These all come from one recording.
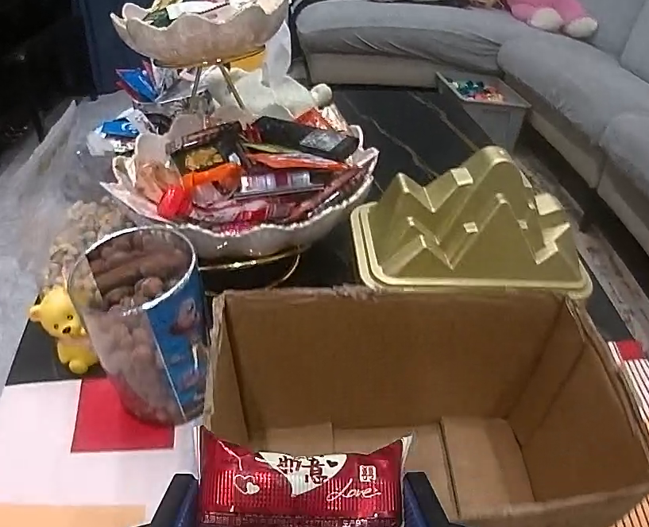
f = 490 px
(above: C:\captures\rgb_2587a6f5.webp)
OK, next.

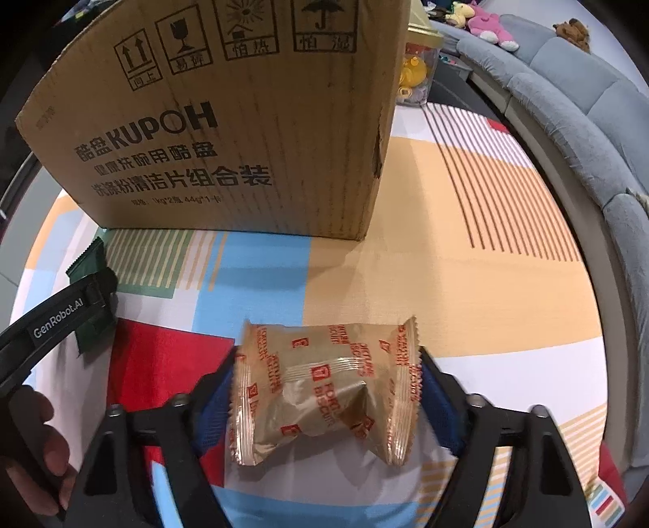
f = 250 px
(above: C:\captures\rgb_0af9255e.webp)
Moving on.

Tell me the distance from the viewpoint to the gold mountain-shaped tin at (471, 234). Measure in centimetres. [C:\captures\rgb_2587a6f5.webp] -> 36.7 cm
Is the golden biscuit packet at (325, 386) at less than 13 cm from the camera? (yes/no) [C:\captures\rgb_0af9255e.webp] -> Yes
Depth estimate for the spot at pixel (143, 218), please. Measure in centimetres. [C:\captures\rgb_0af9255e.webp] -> 14.0 cm
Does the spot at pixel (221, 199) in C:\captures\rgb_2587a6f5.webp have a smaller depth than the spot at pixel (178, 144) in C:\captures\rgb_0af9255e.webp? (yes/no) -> No
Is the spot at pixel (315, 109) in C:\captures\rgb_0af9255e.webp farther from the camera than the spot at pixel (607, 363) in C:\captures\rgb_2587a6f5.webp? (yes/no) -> No
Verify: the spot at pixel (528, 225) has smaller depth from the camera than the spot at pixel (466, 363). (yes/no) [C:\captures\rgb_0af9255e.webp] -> No
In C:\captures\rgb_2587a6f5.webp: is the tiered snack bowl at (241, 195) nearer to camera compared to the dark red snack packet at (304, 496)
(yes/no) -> No
